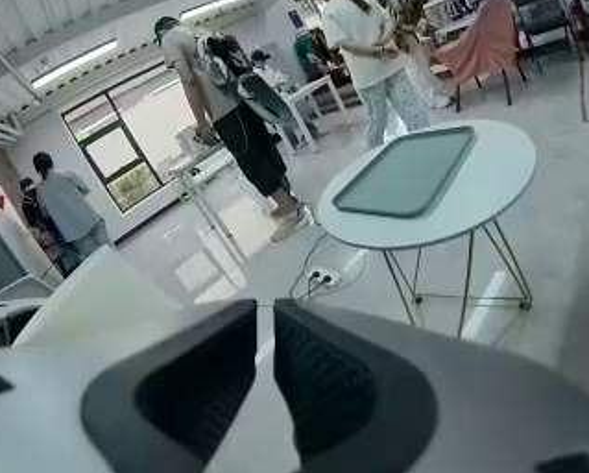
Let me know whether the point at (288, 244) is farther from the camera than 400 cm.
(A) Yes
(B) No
B
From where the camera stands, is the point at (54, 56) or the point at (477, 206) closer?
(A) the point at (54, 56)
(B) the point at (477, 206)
B
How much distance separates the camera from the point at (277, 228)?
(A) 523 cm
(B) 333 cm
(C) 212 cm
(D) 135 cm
C
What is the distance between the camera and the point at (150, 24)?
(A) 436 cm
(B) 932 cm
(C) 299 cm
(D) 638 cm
C
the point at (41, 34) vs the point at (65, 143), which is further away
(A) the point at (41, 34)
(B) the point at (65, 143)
B
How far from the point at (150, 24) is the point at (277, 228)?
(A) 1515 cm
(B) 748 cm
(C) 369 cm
C
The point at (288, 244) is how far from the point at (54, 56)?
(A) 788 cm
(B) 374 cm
B
